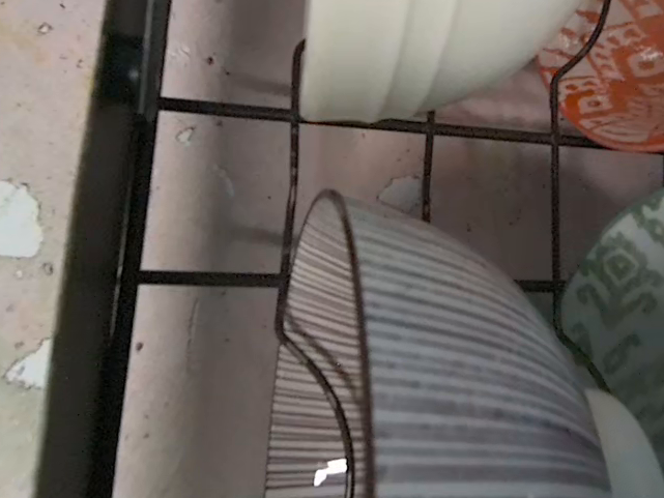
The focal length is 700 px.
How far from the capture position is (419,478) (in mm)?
74

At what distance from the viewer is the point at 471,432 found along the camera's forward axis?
79 mm

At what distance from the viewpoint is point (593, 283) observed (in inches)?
6.72

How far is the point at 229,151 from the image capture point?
195 millimetres

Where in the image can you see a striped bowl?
(461, 361)

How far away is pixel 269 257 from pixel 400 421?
0.395ft

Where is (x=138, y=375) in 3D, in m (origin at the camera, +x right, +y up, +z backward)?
(-0.044, -0.027, -0.185)

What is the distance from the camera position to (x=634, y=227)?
0.155 meters

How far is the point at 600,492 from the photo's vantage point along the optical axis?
85mm

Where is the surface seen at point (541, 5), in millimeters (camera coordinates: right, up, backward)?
(37, 40, -114)

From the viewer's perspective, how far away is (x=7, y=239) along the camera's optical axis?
0.611ft

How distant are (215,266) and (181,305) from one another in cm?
1.2

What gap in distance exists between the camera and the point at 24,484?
0.595 ft
